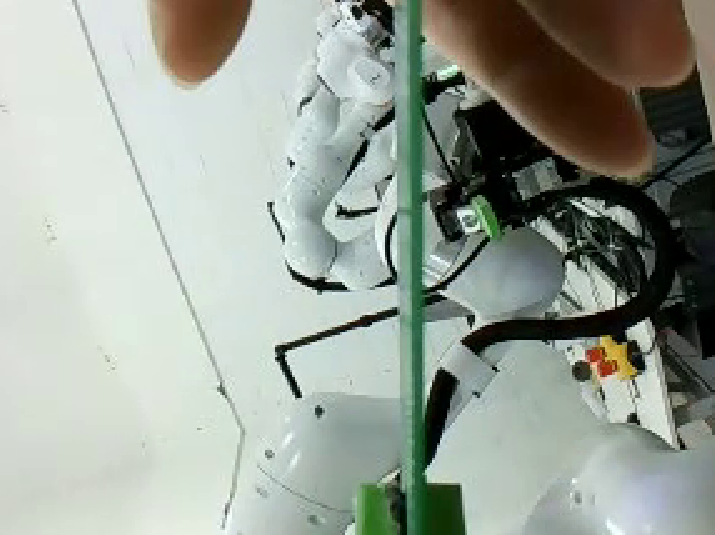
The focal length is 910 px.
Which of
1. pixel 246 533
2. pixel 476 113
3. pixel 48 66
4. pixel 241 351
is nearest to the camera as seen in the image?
pixel 476 113

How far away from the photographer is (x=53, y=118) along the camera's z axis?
16.494 ft

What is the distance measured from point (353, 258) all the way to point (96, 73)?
3.58 metres

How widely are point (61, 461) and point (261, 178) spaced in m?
2.28

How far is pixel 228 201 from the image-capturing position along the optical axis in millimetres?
5336

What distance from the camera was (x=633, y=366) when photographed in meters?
2.02

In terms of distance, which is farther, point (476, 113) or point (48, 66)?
point (48, 66)

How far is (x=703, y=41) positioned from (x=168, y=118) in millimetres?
4624

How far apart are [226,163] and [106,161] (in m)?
0.71

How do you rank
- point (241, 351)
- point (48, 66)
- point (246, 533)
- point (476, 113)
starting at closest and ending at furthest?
point (476, 113), point (246, 533), point (48, 66), point (241, 351)

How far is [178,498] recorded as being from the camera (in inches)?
206.45

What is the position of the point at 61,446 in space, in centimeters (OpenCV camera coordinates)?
(-193.8, 115.5, 557.0)

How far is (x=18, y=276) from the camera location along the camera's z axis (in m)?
5.23

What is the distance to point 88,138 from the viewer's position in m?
5.09

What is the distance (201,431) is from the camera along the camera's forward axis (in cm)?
569.4

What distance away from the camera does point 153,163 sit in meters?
5.21

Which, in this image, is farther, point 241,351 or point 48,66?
point 241,351

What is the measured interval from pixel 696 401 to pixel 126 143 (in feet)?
12.98

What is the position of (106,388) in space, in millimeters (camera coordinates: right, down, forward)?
(-1598, 763, 5522)

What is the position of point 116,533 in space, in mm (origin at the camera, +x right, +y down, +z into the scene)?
(-1446, 1577, 5066)

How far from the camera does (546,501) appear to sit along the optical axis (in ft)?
2.69

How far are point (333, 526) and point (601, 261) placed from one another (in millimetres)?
1614
